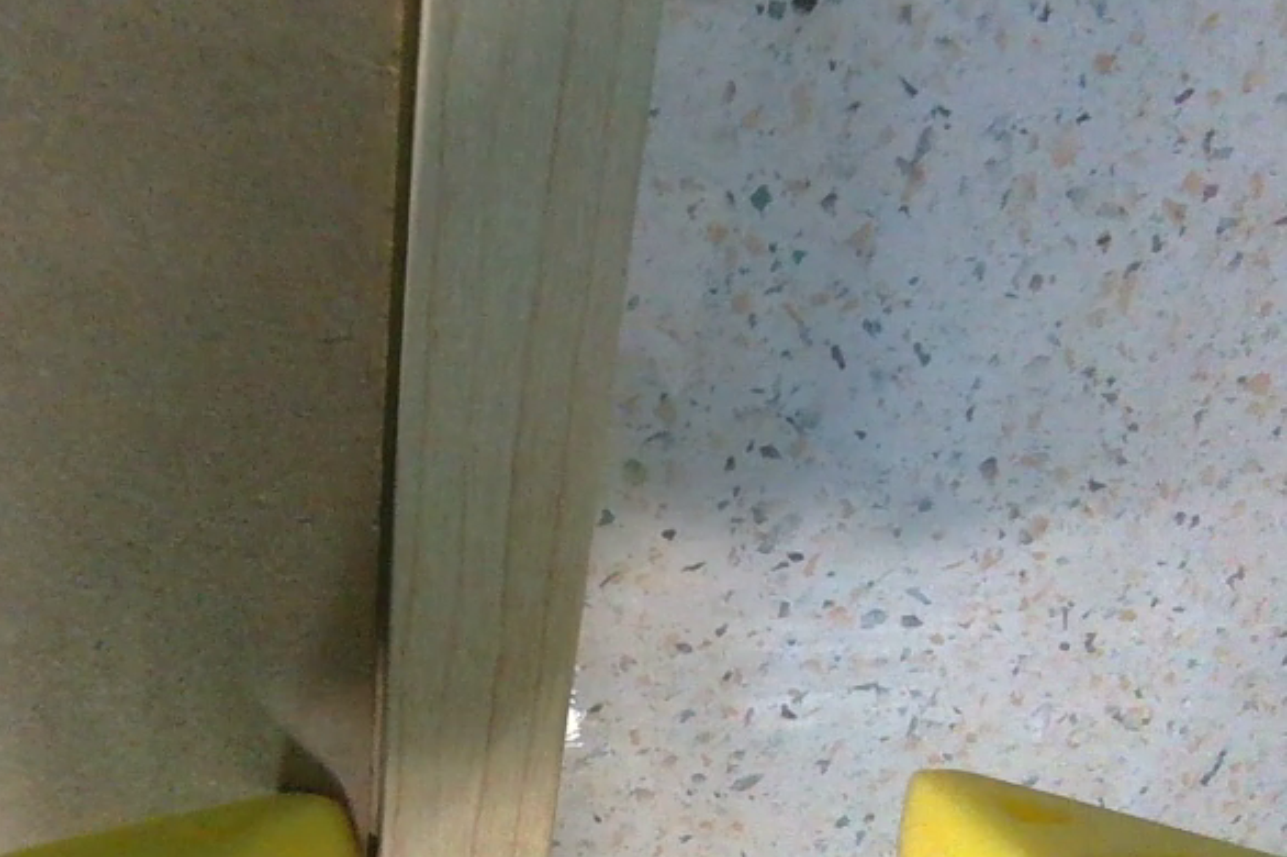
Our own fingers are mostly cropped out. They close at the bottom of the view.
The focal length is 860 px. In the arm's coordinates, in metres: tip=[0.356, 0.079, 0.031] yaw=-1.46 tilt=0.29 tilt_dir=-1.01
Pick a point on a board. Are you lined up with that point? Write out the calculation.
Board: pixel (126, 359)
Spot straight below the gripper: (578, 762)
Offset right in the image ≈ -0.042 m
Offset up in the image ≈ 0.050 m
Image right, in the arm's axes = (cos(yaw), sin(yaw)) = (cos(-1.46), sin(-1.46)) = (0.111, -0.994)
Image up, in the arm's axes = (-sin(yaw), cos(yaw)) = (0.994, 0.111)
Move = offset right * image right + offset up * image up = -0.042 * (0.111, -0.994) + 0.050 * (0.994, 0.111) = (0.045, 0.047) m
Target = tip + move = (0.356, 0.079) + (0.045, 0.047) = (0.401, 0.126) m
Distance to move = sqrt(0.045^2 + 0.047^2) = 0.065 m
Lined up (within 0.02 m)? 0.065 >= 0.02, so no
